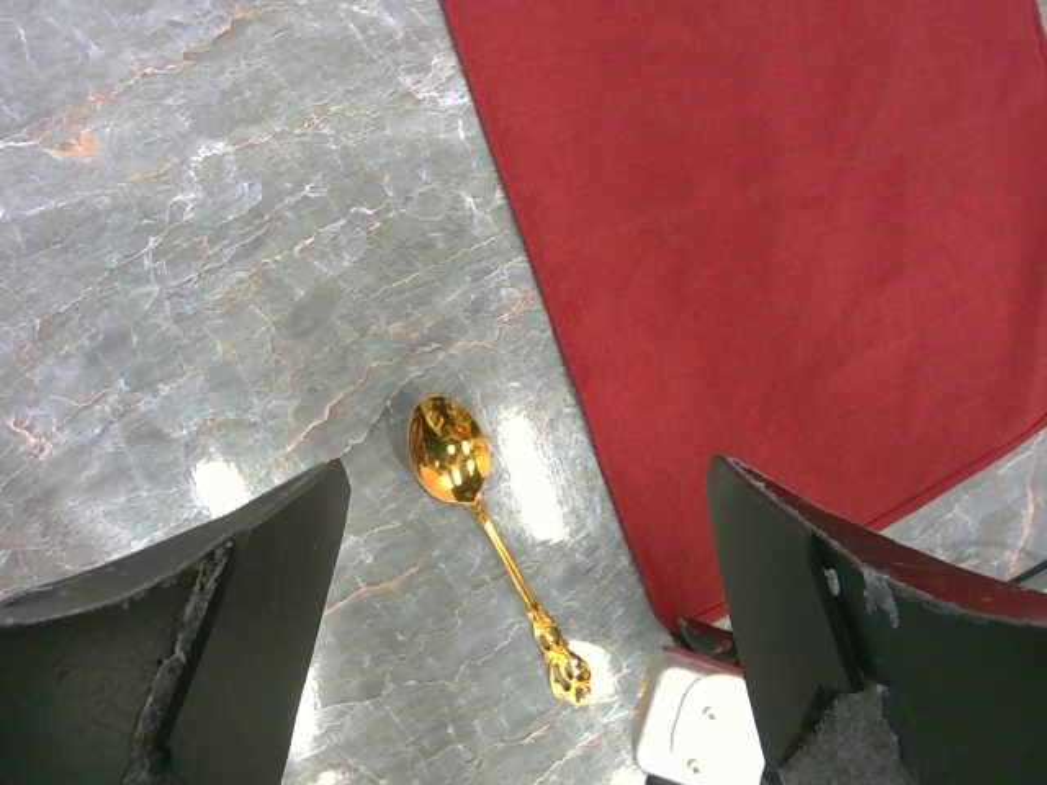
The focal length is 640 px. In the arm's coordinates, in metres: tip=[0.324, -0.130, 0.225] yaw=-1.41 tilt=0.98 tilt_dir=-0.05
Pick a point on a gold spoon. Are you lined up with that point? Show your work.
Gold spoon: at (449, 450)
Going straight down, the gripper lands at: (420, 457)
Gap right in the image ≈ 0.014 m
Gap up in the image ≈ 0.004 m
Image right, in the arm's axes = (cos(yaw), sin(yaw)) = (cos(-1.41), sin(-1.41)) = (0.160, -0.987)
Image up, in the arm's axes = (-sin(yaw), cos(yaw)) = (0.987, 0.160)
Move = gap right * image right + gap up * image up = 0.014 * (0.160, -0.987) + 0.004 * (0.987, 0.160) = (0.006, -0.013) m
New position = tip + move = (0.324, -0.130) + (0.006, -0.013) = (0.330, -0.143) m
Length of the move = sqrt(0.006^2 + (-0.013)^2) = 0.014 m
Lined up (within 0.02 m)? 0.014 < 0.02, so yes
